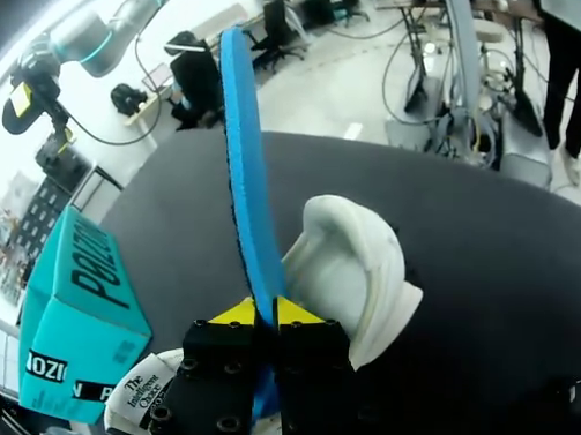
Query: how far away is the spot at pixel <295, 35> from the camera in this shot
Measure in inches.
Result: 122.5
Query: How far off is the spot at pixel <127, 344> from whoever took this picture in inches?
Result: 9.7
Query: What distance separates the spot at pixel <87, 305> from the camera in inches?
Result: 8.3
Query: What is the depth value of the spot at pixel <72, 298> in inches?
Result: 7.6
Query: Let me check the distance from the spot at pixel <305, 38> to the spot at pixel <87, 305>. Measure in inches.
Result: 158.0
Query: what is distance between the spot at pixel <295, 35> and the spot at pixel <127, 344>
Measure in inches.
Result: 166.5
